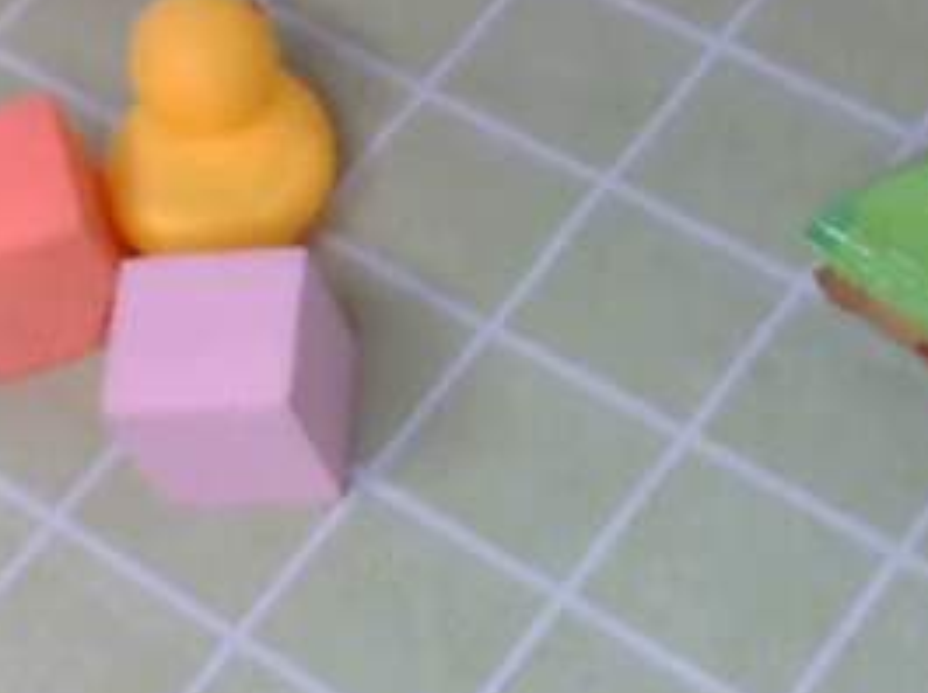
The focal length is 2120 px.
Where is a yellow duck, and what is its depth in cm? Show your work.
Pixel: (218, 159)
Endpoints: (120, 120), (327, 120)
Apparent size = 327 − 120 = 207 px
Actual size ≈ 4.0 cm
Distance = focal length × actual size / apparent size = 2120 × 4.0 / 207 = 41.0 cm
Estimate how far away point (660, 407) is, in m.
0.409
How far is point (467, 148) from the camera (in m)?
0.442
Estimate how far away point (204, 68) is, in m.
0.404
